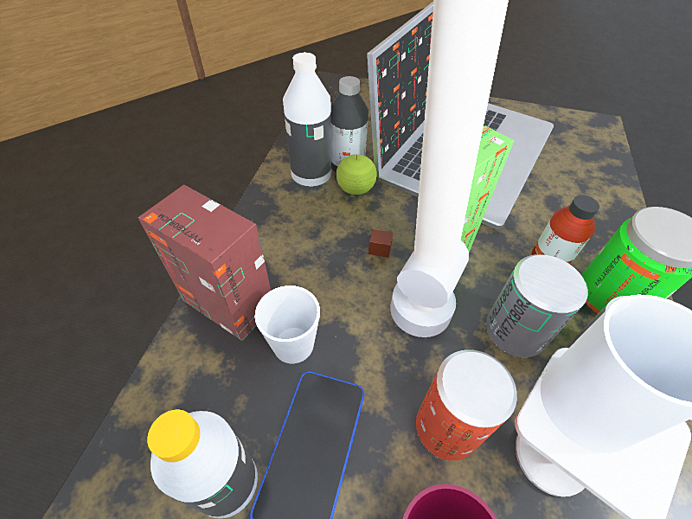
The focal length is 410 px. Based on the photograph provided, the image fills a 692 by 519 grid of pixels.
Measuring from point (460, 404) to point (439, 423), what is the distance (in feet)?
0.134

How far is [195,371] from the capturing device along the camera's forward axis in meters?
0.465

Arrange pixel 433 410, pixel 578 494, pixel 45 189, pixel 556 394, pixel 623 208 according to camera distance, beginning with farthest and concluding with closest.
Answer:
pixel 45 189 > pixel 623 208 > pixel 578 494 > pixel 433 410 > pixel 556 394

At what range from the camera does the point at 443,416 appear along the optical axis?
341 millimetres

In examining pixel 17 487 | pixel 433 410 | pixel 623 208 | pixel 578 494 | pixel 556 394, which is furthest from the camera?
pixel 17 487

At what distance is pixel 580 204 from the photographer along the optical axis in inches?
19.39

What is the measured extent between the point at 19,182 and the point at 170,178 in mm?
735

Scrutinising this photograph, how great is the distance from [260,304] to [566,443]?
0.305 metres

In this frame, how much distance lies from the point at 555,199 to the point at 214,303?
0.547 metres

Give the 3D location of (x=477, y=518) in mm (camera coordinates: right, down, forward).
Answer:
(100, 196, 307)

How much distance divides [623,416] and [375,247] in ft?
1.139

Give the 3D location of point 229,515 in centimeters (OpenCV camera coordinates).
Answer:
(-10.8, 23.7, 37.5)

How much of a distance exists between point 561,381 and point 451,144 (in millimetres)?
202

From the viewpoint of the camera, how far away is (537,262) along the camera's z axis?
0.432 m

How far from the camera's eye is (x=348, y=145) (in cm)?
63.6

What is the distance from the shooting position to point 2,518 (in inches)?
44.90

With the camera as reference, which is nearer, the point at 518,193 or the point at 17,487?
the point at 518,193

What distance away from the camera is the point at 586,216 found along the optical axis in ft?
1.611

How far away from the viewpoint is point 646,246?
1.408ft

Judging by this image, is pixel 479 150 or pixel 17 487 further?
pixel 17 487

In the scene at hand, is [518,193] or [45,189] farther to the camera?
[45,189]

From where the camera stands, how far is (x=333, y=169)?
0.687 meters

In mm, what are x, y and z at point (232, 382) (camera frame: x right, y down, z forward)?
(-128, 139, 457)
